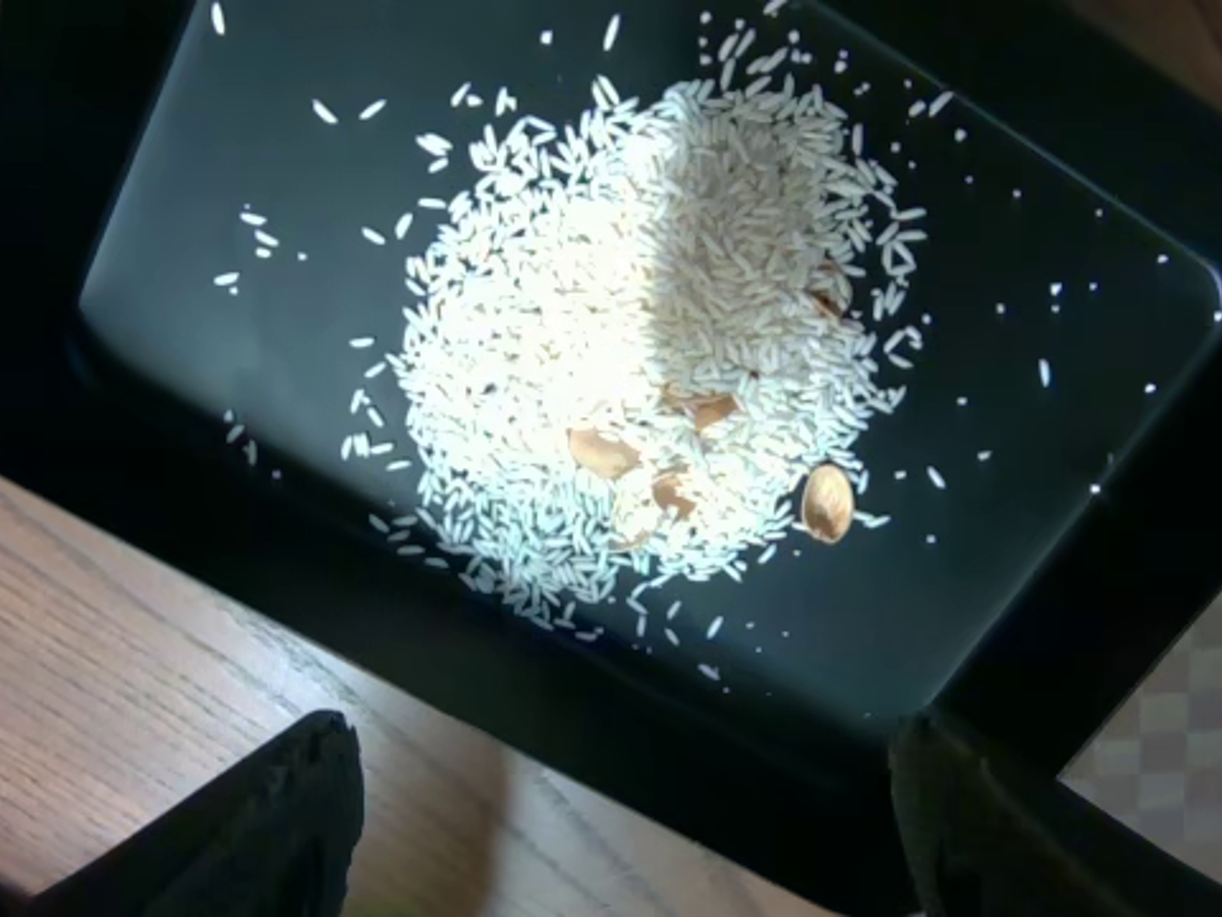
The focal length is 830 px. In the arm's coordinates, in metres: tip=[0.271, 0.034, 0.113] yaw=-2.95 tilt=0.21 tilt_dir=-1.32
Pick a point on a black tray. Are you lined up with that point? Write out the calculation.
Black tray: pixel (80, 355)
Spot straight below the gripper: (622, 480)
Offset right in the image ≈ -0.139 m
Offset up in the image ≈ 0.028 m
Image right, in the arm's axes = (cos(yaw), sin(yaw)) = (cos(-2.95), sin(-2.95)) = (-0.982, -0.190)
Image up, in the arm's axes = (-sin(yaw), cos(yaw)) = (0.190, -0.982)
Move = offset right · image right + offset up · image up = -0.139 · (-0.982, -0.190) + 0.028 · (0.190, -0.982) = (0.142, -0.001) m
Goal = tip + move = (0.271, 0.034) + (0.142, -0.001) = (0.413, 0.033) m
Distance to move = √(0.142² + (-0.001)²) = 0.142 m
Lined up (within 0.02 m)? 0.142 ≥ 0.02, so no
